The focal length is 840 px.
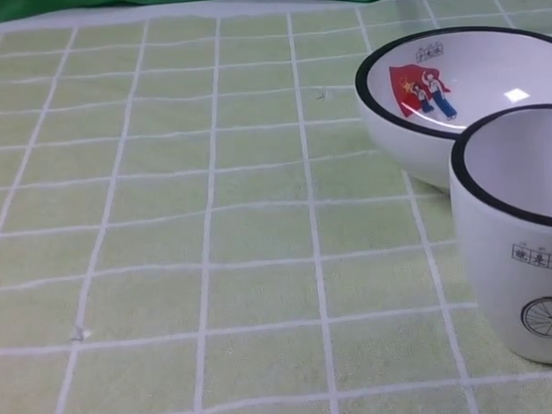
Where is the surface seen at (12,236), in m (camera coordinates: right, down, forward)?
(-0.118, 0.013, 0.398)

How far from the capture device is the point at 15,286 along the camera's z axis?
370 mm

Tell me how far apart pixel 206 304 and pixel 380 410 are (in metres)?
0.090

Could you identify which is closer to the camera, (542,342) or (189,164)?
(542,342)

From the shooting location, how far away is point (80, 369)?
12.84 inches

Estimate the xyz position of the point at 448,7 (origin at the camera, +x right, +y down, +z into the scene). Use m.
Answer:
(0.116, -0.135, 0.563)

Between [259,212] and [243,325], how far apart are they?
75 mm

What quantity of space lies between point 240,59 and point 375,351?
26.3 cm

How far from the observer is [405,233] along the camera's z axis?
1.221ft

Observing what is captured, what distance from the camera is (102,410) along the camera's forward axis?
0.309 meters

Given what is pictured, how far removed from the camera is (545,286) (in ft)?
0.860

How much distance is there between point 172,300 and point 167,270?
2.0 centimetres

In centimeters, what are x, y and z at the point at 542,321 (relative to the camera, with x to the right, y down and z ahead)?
(8.9, 3.8, 27.5)

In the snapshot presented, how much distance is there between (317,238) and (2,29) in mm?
323

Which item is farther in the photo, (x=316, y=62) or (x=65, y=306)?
(x=316, y=62)

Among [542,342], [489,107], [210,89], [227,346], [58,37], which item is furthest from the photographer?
[58,37]

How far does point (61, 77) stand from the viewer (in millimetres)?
523

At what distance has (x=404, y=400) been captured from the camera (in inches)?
11.64

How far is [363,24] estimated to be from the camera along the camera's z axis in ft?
1.816

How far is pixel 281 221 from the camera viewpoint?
388 millimetres

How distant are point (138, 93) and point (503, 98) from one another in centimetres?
21.2

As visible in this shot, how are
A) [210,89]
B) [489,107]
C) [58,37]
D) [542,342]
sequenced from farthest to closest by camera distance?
[58,37], [210,89], [489,107], [542,342]

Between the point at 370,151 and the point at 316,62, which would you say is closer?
the point at 370,151
